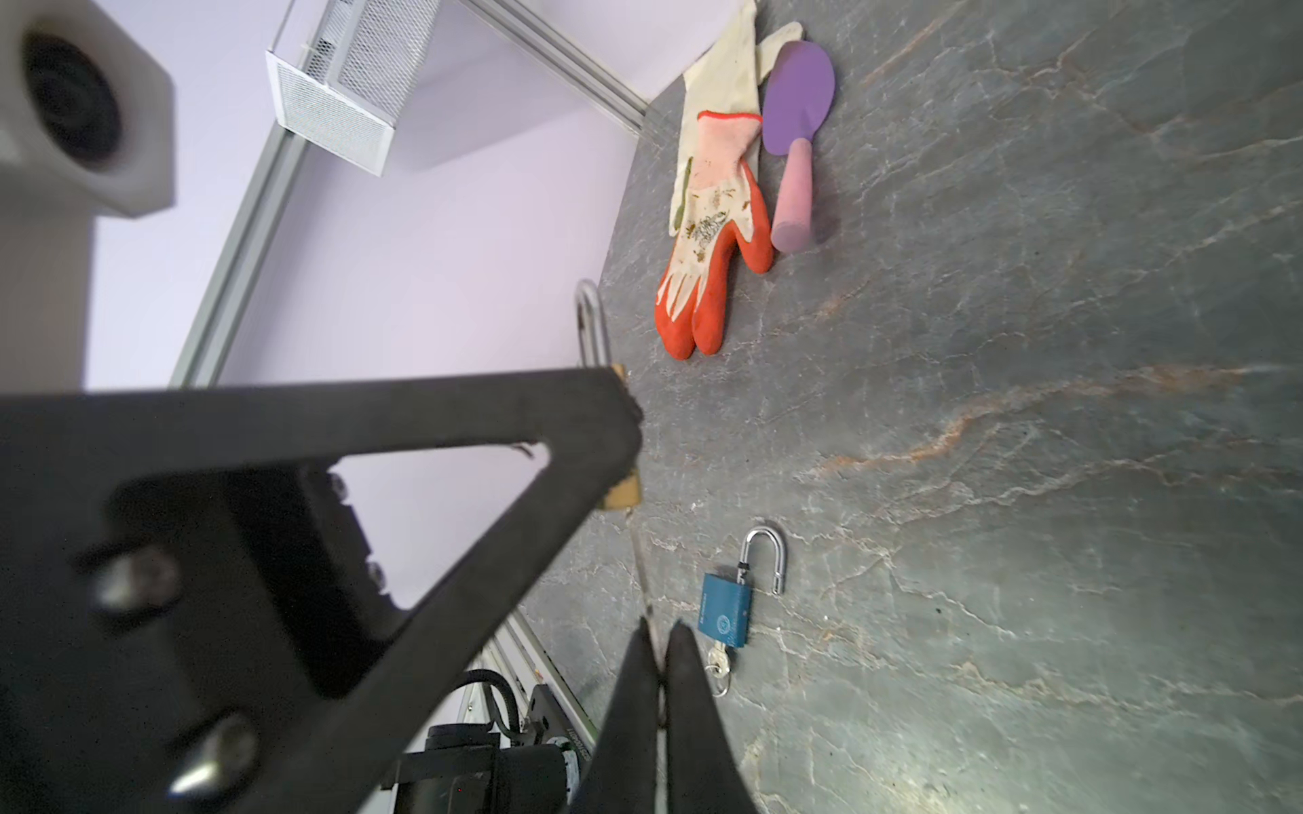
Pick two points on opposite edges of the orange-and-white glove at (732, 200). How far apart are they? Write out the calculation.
True size ~ 20.8 cm
Edges: (697, 347), (753, 114)
Apparent size = sqrt((753 - 697)**2 + (347 - 114)**2) = 240 px
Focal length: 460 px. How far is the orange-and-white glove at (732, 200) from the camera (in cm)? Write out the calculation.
Depth = focal length * true size / apparent size = 460 * 20.8 / 240 = 39.9 cm
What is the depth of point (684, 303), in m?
0.419
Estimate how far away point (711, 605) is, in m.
0.303
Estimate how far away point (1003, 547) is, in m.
0.195
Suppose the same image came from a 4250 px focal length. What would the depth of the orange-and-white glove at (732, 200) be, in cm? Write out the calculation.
Depth = focal length * true size / apparent size = 4250 * 20.8 / 240 = 368.3 cm
